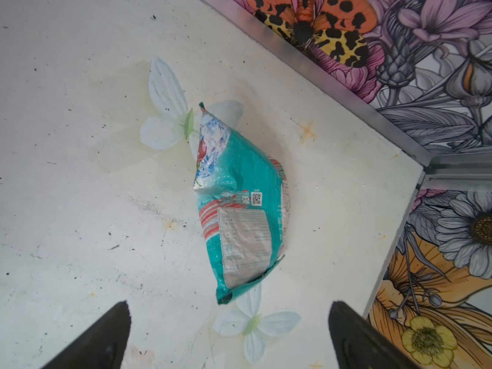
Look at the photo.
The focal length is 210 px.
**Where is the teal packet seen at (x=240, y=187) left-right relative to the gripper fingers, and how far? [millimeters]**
12mm right.

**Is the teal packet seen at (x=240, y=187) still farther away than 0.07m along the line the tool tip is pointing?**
Yes.

